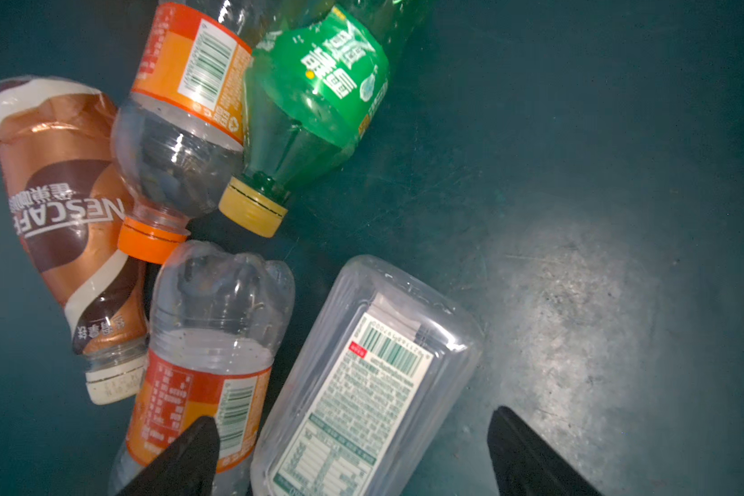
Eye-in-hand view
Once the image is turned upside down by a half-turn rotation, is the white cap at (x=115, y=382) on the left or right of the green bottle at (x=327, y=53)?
right
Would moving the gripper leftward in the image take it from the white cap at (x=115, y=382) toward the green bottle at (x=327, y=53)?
no
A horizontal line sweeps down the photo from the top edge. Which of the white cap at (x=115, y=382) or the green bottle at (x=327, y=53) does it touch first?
the green bottle
